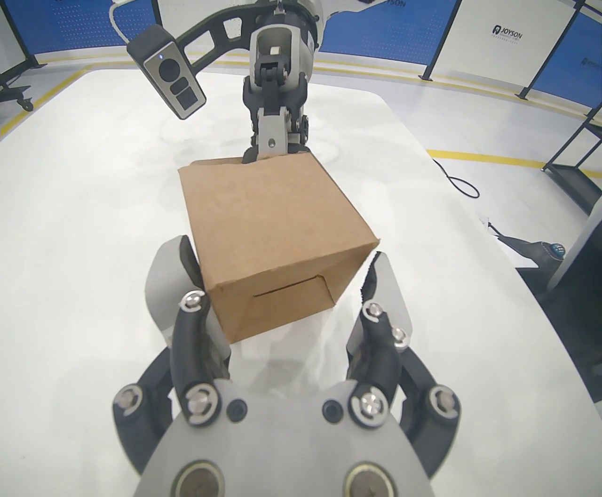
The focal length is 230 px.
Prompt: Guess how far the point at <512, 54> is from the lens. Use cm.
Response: Roughly 226.5 centimeters.

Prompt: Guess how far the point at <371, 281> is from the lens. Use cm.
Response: Roughly 10.4 centimeters.

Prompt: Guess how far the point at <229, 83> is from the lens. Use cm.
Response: Roughly 40.8 centimeters.

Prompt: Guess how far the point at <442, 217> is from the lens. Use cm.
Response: Roughly 25.2 centimeters.

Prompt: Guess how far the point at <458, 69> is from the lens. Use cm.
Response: Roughly 250.4 centimeters.

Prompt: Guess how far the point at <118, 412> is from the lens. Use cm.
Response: Roughly 6.1 centimeters.

